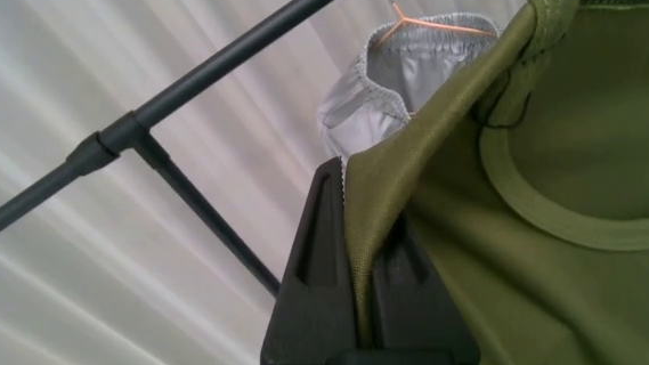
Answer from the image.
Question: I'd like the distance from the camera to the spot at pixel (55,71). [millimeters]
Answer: It's 847 mm away.

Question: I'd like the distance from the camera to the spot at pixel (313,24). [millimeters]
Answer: It's 983 mm away.

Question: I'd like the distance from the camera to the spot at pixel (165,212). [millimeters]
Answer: It's 1059 mm away.

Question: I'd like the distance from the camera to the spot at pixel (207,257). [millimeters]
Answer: It's 1151 mm away.

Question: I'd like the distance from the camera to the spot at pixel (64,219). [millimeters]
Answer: It's 972 mm away.

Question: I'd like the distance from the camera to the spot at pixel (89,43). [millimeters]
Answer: It's 849 mm away.

